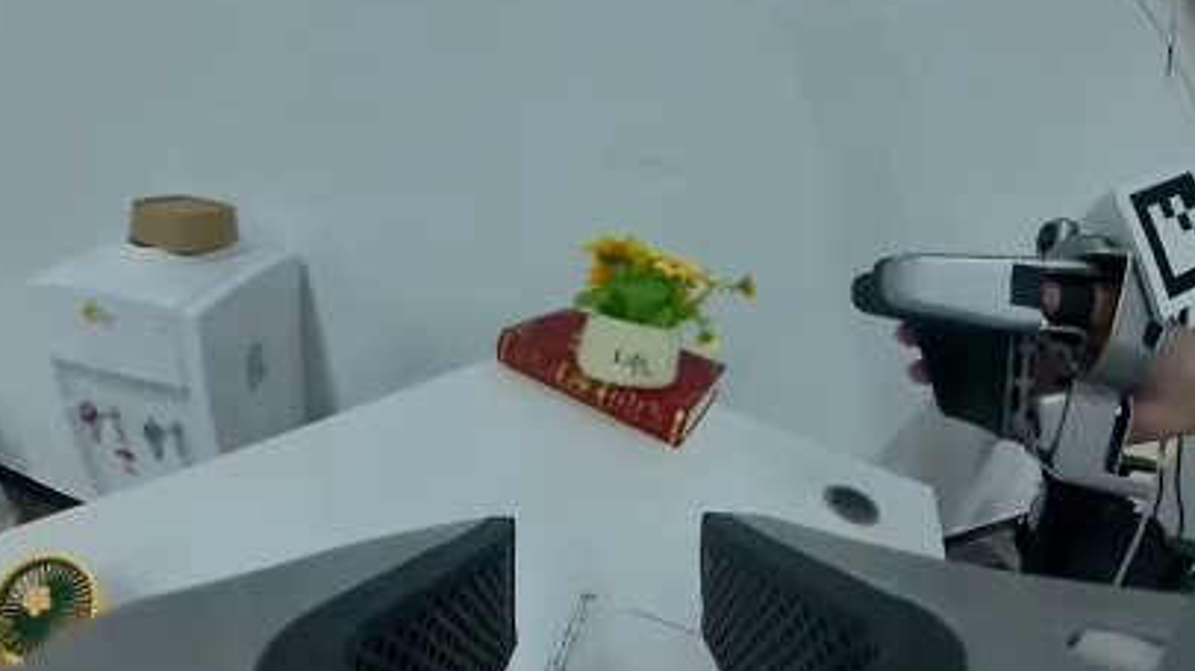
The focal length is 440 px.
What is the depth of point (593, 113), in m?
0.680
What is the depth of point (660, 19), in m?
0.649
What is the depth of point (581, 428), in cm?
50.2
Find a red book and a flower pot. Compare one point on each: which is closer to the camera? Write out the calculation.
Red book: at (540, 348), depth ≈ 58.0 cm
Flower pot: at (619, 354), depth ≈ 50.9 cm
Comparison: 50.9 < 58.0
Closer to the camera: flower pot
